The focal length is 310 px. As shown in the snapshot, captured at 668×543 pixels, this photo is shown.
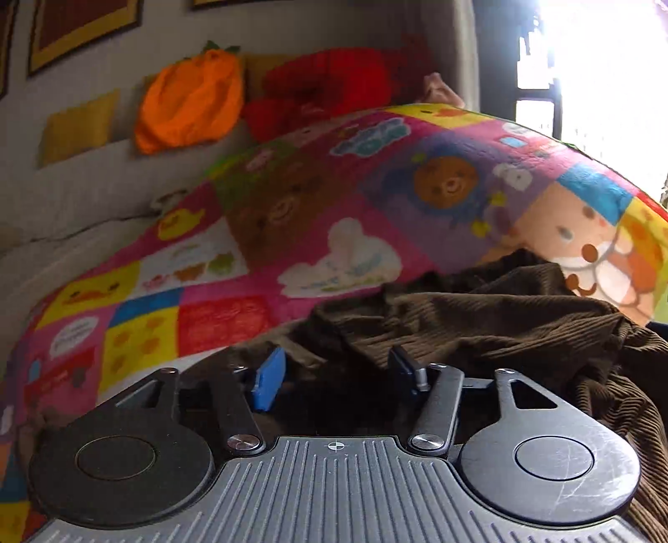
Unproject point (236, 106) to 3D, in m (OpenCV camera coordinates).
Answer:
(-0.304, -0.525, 0.832)

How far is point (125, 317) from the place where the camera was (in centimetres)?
30.1

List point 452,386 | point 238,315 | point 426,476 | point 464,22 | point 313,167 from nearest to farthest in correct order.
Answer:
point 426,476 → point 452,386 → point 238,315 → point 313,167 → point 464,22

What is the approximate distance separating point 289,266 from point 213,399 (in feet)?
1.144

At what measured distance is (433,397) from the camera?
79 millimetres

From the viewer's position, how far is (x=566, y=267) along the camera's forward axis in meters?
0.271

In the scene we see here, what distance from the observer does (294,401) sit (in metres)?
0.196

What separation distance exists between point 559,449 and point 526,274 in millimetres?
251

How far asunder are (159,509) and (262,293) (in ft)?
1.088

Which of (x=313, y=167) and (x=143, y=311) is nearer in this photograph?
(x=143, y=311)

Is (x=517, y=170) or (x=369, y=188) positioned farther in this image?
(x=369, y=188)

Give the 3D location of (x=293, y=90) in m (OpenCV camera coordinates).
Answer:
(-0.120, -0.536, 0.781)

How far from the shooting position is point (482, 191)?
34.3 cm

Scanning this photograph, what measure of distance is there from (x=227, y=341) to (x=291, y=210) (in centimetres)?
26.2

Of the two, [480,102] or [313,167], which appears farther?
[480,102]

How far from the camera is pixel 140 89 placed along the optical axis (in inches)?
34.42

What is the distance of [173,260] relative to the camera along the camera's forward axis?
1.654ft

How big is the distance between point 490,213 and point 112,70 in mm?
1397

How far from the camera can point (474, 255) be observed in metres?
0.329

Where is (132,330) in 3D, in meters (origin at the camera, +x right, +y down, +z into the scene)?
(-0.213, 0.057, 0.276)

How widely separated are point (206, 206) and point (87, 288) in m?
0.308

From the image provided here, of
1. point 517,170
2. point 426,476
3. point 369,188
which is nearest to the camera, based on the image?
point 426,476

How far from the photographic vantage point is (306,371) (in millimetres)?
210
